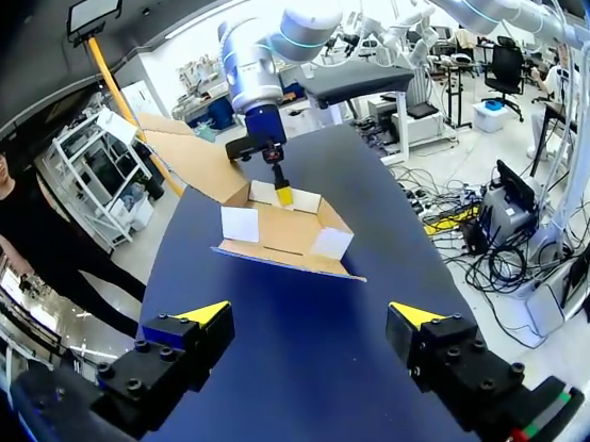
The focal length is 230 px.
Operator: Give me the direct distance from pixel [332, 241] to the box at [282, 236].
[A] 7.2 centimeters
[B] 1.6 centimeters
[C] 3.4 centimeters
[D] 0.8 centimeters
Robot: A
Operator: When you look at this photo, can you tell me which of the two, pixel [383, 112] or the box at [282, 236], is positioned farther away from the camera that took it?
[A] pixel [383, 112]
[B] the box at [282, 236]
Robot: A
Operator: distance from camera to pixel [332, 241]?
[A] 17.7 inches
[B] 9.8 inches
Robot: B
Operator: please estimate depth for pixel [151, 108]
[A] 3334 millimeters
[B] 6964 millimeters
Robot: A
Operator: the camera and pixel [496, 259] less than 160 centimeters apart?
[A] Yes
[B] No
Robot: A
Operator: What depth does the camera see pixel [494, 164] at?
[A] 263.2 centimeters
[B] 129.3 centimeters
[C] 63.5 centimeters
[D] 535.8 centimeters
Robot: B
